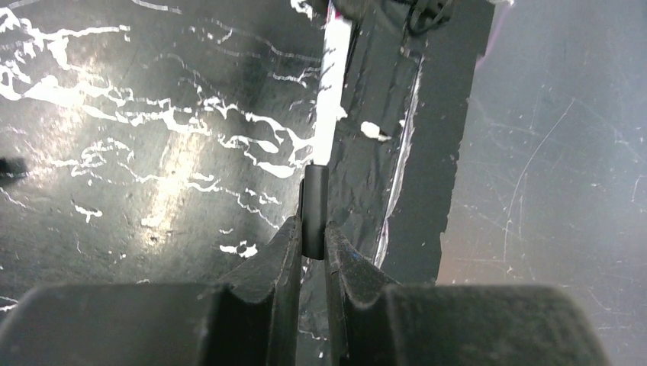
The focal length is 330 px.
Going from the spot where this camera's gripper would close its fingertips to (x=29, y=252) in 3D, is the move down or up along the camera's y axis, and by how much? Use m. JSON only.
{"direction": "down", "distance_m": 0.023}

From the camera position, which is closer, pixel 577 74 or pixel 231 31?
pixel 231 31

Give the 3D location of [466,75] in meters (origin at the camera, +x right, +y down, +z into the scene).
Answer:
(0.141, -0.105, 0.310)

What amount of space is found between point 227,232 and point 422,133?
18.1 cm

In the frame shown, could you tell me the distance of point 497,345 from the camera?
1.19 inches

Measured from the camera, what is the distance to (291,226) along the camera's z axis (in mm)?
132

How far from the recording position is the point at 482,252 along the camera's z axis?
28.5cm

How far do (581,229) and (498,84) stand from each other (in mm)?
164

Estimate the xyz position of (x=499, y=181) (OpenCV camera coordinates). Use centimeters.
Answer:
(16.7, -0.5, 30.1)

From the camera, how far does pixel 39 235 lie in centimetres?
20.4

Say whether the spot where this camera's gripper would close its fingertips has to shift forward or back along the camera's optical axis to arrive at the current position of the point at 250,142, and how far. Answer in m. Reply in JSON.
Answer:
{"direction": "forward", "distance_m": 0.098}

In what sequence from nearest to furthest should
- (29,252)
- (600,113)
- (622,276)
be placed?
(29,252) → (622,276) → (600,113)

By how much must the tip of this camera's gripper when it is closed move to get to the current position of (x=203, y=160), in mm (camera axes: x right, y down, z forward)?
(-79, -36, 87)

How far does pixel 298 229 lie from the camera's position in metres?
0.131

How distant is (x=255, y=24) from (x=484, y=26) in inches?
8.97

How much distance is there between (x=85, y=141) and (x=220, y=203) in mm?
97

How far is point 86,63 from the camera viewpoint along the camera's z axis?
0.740ft

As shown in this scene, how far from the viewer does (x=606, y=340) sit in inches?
12.05

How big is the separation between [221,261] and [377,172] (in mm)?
139

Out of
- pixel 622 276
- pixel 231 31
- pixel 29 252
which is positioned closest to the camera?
pixel 29 252

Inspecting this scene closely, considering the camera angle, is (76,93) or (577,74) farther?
(577,74)

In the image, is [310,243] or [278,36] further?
[278,36]

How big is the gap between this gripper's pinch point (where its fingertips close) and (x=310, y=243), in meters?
0.010

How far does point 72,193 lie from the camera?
0.694 ft

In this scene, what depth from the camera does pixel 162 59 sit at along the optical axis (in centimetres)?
24.0

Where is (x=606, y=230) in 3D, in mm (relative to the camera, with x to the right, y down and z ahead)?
(291, 45, 327)

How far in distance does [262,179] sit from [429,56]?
19.2 centimetres
